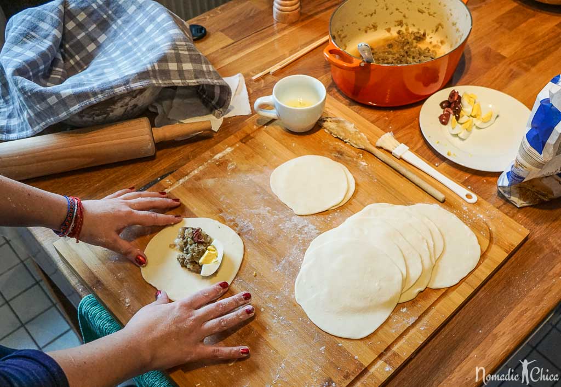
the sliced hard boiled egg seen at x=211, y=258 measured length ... 5.6 cm
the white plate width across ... 17.2 cm
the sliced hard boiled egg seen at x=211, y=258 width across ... 2.9 cm
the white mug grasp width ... 11.8 cm
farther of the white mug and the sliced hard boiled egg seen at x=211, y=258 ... The white mug
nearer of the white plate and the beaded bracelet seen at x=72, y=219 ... The beaded bracelet
